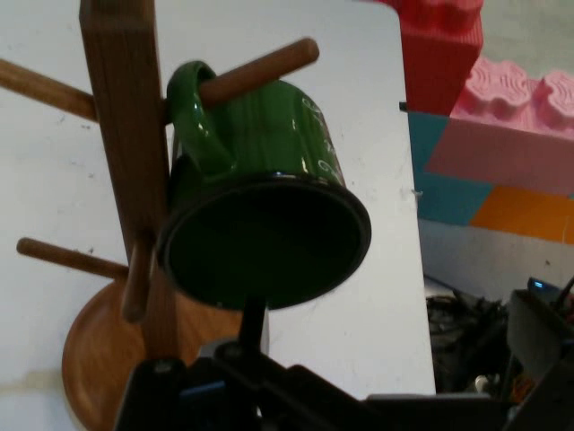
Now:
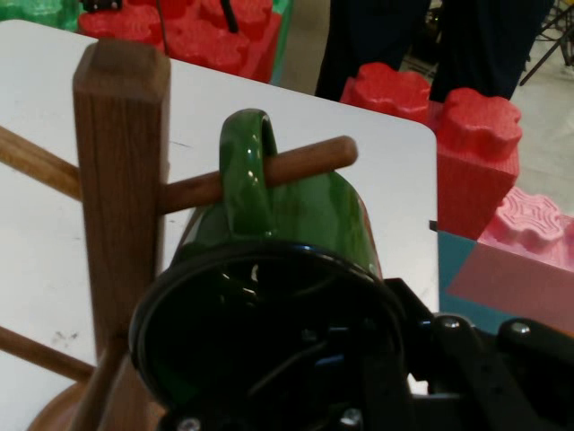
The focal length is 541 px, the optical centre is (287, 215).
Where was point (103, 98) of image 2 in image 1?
[107, 32]
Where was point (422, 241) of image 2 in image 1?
[394, 123]
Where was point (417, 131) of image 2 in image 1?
[380, 14]
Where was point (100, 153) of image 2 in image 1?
[109, 79]
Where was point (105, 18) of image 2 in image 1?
out of view
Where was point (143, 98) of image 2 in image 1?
[140, 27]
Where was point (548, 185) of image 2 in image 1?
[516, 50]
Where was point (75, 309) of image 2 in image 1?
[85, 228]
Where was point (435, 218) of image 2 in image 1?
[405, 99]
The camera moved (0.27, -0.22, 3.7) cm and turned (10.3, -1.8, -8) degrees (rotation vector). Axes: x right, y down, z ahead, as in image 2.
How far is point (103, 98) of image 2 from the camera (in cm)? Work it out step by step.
In image 1: (107, 32)
Lens distortion: small
With the camera's turn undone = (107, 32) rotated by (-10.3, 1.8, 8) degrees = (152, 116)
Parallax in x = 152 − 103 = 49 px
Pixels from centre = 152 − 287 = -135 px
Depth = (focal length × move right − pixels from centre × move ahead) / parallax = (541 × 0.27 − (-135) × 3.7) / 49 = (146.07 − (-499.5)) / 49 = 645.57 / 49 = 13.2 cm
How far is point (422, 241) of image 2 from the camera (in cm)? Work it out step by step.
In image 1: (394, 123)
Lens distortion: small
With the camera's turn undone = (394, 123) rotated by (-10.3, 1.8, 8) degrees = (415, 237)
Parallax in x = 415 − 422 = -7 px, too small to triangulate
Depth ≈ 55.2 cm
